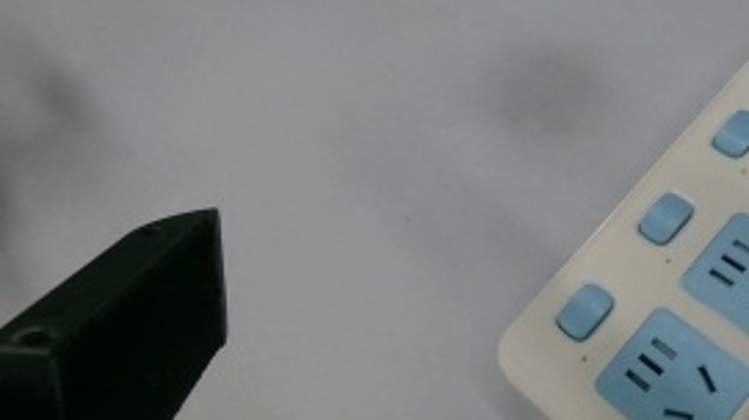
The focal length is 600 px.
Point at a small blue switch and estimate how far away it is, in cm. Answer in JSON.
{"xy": [587, 310], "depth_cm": 19.1}
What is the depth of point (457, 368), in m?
0.223
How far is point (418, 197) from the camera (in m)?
0.264
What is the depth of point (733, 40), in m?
0.260
